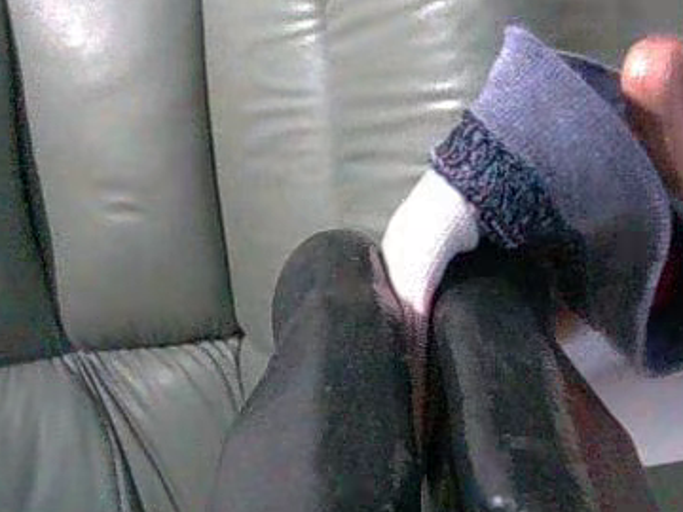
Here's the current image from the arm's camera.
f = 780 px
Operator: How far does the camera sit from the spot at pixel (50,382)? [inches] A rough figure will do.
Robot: Around 38 inches
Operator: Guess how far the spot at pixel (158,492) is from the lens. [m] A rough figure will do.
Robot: Around 0.96 metres
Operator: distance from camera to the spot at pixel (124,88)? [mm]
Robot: Around 910 millimetres
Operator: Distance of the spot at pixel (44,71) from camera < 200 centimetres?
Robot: Yes
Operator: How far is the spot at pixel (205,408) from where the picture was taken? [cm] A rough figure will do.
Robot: Around 97 centimetres
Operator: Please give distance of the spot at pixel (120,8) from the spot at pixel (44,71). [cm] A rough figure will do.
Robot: Around 12 centimetres
